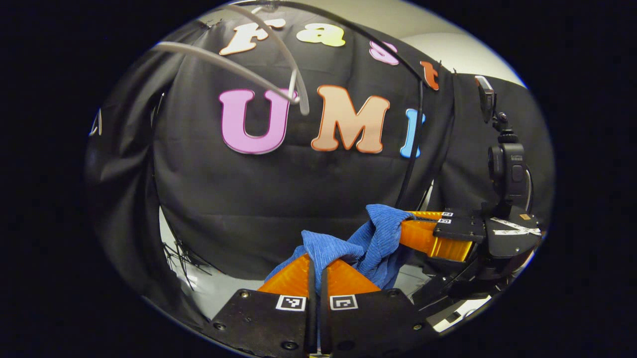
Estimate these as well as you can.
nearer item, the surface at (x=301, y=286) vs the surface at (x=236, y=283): surface at (x=301, y=286)
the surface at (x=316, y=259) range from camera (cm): 11.5
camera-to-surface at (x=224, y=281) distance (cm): 66.7
